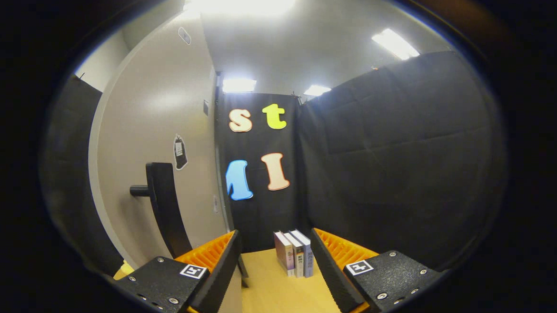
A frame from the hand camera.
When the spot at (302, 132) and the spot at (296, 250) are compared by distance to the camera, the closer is the spot at (296, 250).
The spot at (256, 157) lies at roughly 118 cm from the camera.
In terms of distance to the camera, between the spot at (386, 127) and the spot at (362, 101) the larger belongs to the spot at (362, 101).
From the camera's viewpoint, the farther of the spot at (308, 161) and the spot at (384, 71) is the spot at (308, 161).
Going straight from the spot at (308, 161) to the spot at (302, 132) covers 29 cm.
